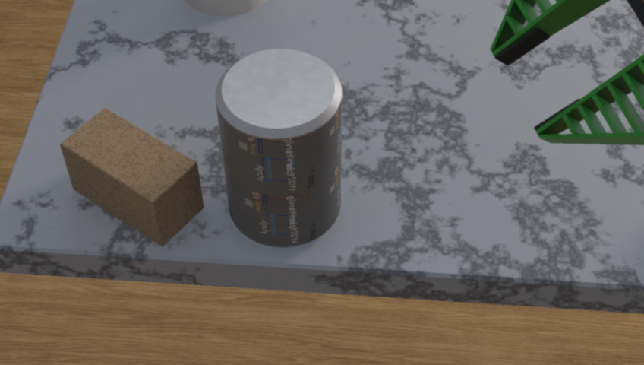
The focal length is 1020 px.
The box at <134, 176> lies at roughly 63.4 centimetres from the camera.
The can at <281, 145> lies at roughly 57.7 centimetres from the camera.
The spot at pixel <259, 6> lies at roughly 80.8 centimetres from the camera.
